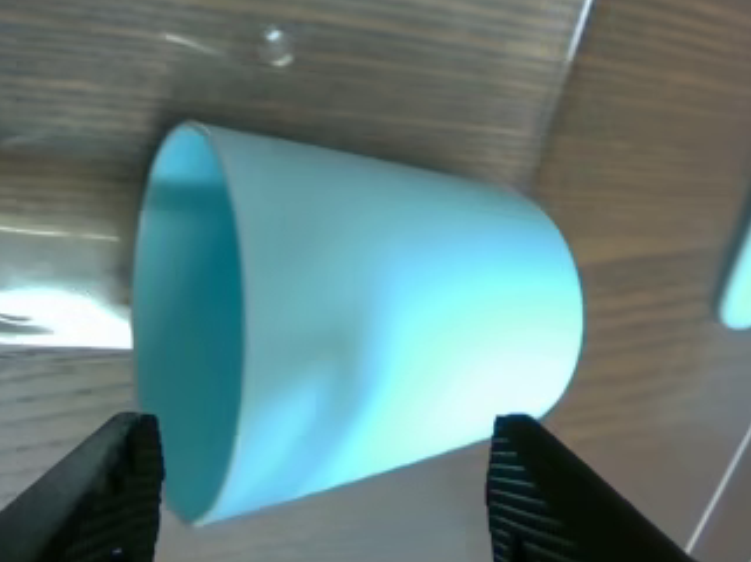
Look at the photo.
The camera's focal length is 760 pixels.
How far should you strafe to line up with the light-blue cup seen at (363, 324) (mm)? No need to be exact.
9 mm right

From the fingertips, how far forward (along the gripper axis) is the light-blue cup seen at (363, 324) (mm)? No need to be exact.
39 mm

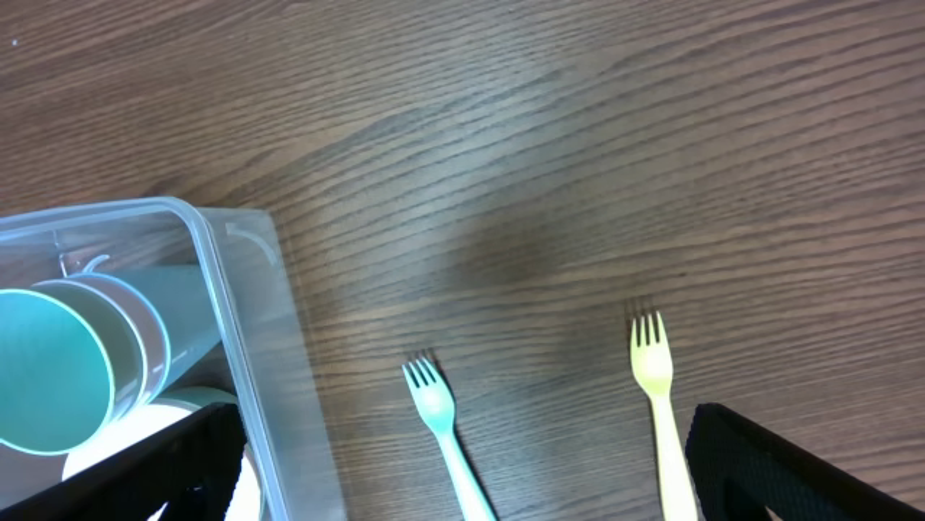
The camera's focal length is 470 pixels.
How far should you strafe to line up with the cup seen at (59, 384) (mm)? No need to be exact.
183 mm left

From the fingertips, how far forward (along the gripper axis) is the cup seen at (59, 384) (mm)? No need to be exact.
96 mm

